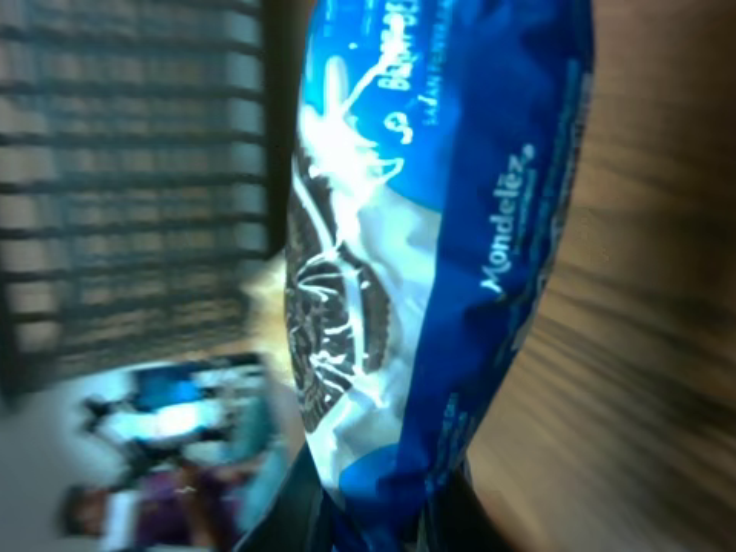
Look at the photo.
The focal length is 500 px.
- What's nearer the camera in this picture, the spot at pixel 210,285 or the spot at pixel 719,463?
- The spot at pixel 719,463 is closest.
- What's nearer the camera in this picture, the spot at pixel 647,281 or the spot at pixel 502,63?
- The spot at pixel 502,63 is closest.
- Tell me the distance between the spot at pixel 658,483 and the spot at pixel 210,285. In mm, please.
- My estimate is 424 millimeters.
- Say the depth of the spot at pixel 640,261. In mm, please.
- Around 113 millimeters.
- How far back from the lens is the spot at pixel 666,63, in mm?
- It's roughly 103 millimeters from the lens.
